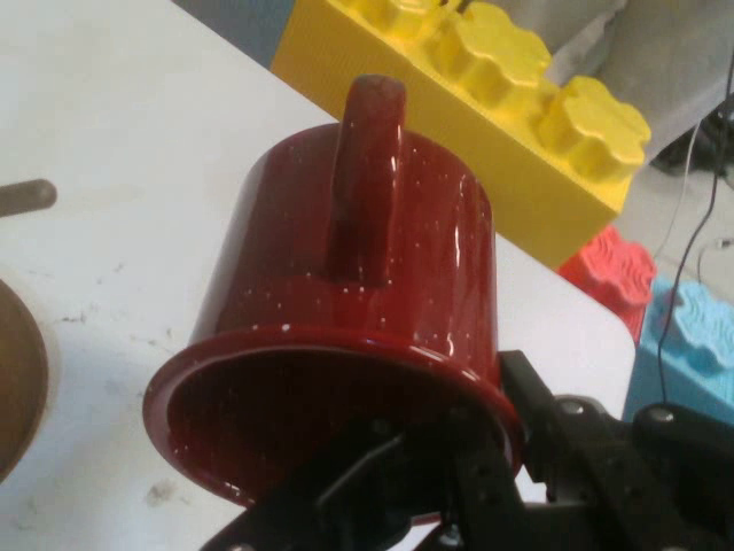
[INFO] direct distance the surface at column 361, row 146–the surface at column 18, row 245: 31.5 cm
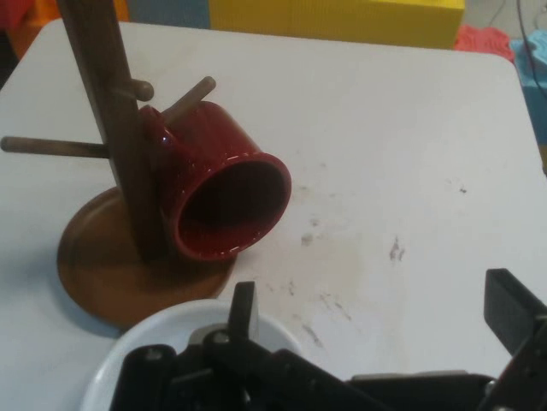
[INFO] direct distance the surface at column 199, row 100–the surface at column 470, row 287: 27.9 cm
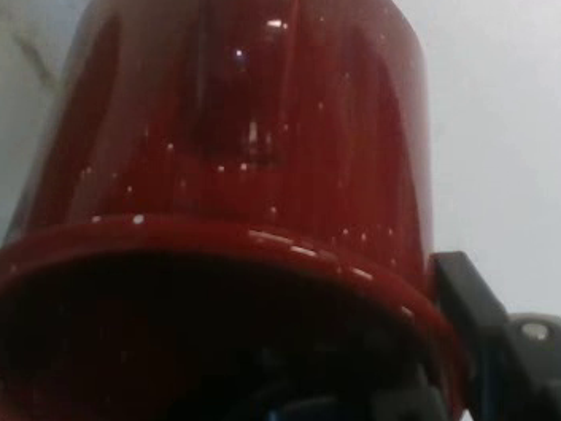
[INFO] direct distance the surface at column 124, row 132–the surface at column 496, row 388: 6.8 cm
